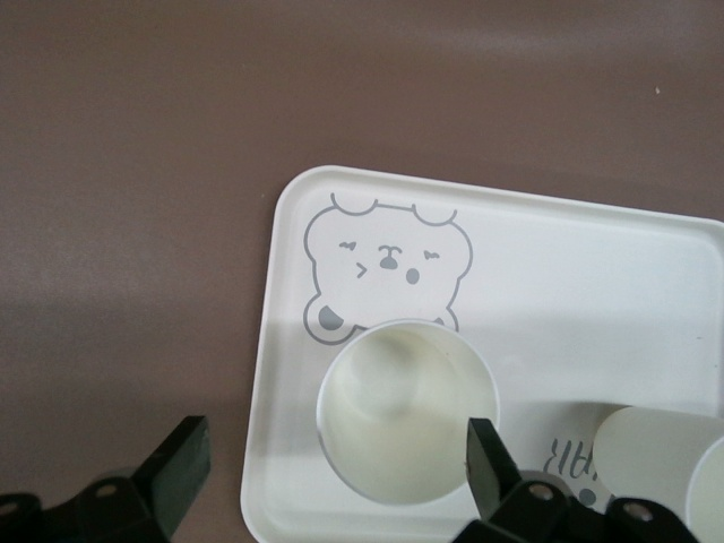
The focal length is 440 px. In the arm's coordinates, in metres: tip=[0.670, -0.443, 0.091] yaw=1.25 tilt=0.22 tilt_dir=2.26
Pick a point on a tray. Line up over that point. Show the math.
Tray: at (589, 304)
Spot straight below the gripper: (334, 425)
Error right in the image ≈ 0.166 m
Error up in the image ≈ 0.052 m
Image right, in the arm's axes = (cos(yaw), sin(yaw)) = (cos(1.25), sin(1.25)) = (0.315, 0.949)
Image up, in the arm's axes = (-sin(yaw), cos(yaw)) = (-0.949, 0.315)
Move = error right × image right + error up × image up = 0.166 × (0.315, 0.949) + 0.052 × (-0.949, 0.315) = (0.003, 0.174) m
New position = tip + move = (0.670, -0.443) + (0.003, 0.174) = (0.673, -0.269) m
Length of the move = √(0.003² + 0.174²) = 0.174 m
Lined up before the move (within 0.02 m)? 0.174 ≥ 0.02, so no
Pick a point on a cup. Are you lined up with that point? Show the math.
Cup: at (401, 393)
Spot straight below the gripper: (334, 425)
Error right in the image ≈ 0.042 m
Error up in the image ≈ 0.001 m
Image right, in the arm's axes = (cos(yaw), sin(yaw)) = (cos(1.25), sin(1.25)) = (0.315, 0.949)
Image up, in the arm's axes = (-sin(yaw), cos(yaw)) = (-0.949, 0.315)
Move = error right × image right + error up × image up = 0.042 × (0.315, 0.949) + 0.001 × (-0.949, 0.315) = (0.012, 0.040) m
New position = tip + move = (0.670, -0.443) + (0.012, 0.040) = (0.682, -0.403) m
Length of the move = √(0.012² + 0.040²) = 0.042 m
Lined up (within 0.02 m)? 0.042 ≥ 0.02, so no
